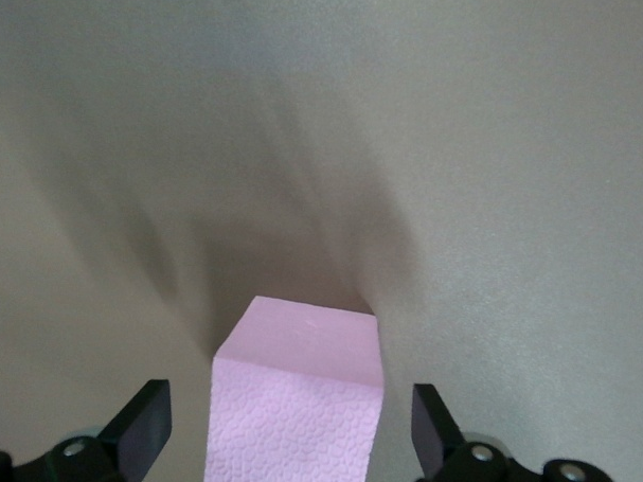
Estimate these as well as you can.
Work out how far the surface at (404,304) is from the camera's viewpoint. (in mm)
194 millimeters
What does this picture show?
A pale pink-purple block with a textured side sits between two black gripper jaws on a plain greyish surface, with soft shadows beyond it.
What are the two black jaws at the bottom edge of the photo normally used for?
Gripping and holding objects
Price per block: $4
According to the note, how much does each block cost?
Each block costs $4.
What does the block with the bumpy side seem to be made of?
Foam, by the look of it
Camera-to-pink block near (295,412) range? (in mm)
141 millimeters
Estimate the distance from the camera to the surface at (22,375). (in mm)
223 millimeters
